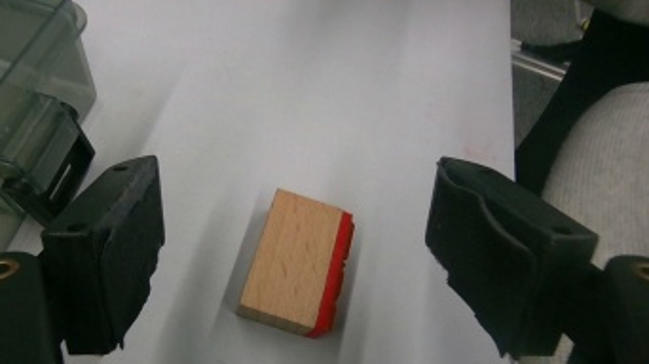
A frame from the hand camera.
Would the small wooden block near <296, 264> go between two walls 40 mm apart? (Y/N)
Y.
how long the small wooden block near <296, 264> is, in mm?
Probably 36 mm.
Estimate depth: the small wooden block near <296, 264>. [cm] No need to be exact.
Maybe 11 cm.
